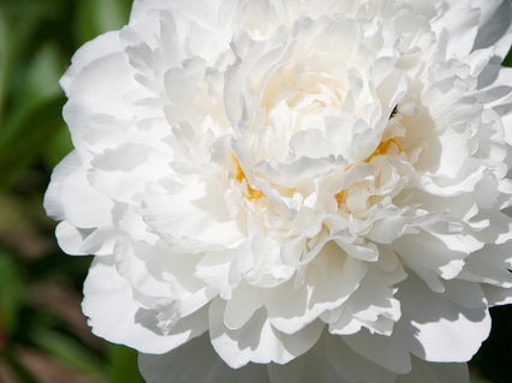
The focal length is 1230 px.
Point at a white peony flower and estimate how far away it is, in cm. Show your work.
Pixel: (305, 180)
Edges: (85, 313), (511, 40)
Span in the image = sqrt((511 - 85)^2 + (313 - 40)^2) = 506 px
True span ≈ 15.2 cm
Depth = focal length * true span / span in the image = 1230 * 15.2 / 506 = 36.9 cm
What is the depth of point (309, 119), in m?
0.368
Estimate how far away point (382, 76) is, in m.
0.358
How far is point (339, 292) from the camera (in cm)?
35.8
